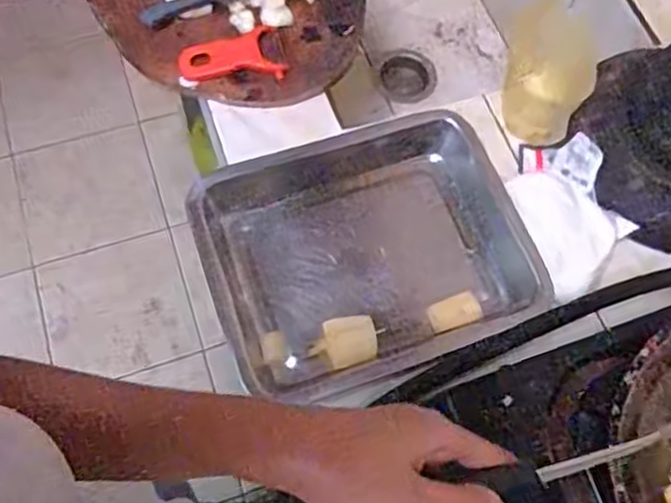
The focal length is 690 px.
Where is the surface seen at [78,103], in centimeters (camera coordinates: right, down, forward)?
(-58.6, -33.8, 156.6)

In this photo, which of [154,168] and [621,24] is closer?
[621,24]

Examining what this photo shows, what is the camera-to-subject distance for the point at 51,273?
4.774 ft

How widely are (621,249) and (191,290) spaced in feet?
3.122

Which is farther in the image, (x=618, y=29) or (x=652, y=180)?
(x=618, y=29)

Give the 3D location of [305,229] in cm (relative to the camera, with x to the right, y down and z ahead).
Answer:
(-3.1, -2.3, 69.1)

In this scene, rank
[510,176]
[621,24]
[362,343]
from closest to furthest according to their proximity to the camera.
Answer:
[362,343] → [510,176] → [621,24]

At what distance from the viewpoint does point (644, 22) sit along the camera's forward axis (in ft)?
2.894

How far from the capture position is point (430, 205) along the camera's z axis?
70.7cm

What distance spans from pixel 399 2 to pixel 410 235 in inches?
23.82

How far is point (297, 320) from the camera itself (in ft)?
2.147

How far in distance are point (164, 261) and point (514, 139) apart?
3.039 ft

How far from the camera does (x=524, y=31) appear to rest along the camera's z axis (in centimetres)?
75.7

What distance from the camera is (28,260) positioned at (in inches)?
57.33

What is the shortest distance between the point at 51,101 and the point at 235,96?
39.88 inches

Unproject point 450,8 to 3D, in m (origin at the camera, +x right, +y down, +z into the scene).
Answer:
(0.193, -0.407, 1.142)

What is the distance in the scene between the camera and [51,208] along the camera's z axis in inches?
59.02

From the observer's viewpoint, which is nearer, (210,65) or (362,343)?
(362,343)

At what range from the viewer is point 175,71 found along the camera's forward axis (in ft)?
2.374

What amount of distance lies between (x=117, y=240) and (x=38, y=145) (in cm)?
29.6

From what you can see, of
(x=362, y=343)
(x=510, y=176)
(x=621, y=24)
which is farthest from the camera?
(x=621, y=24)

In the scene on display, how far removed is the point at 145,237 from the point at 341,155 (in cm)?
88.7

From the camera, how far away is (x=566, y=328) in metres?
0.600
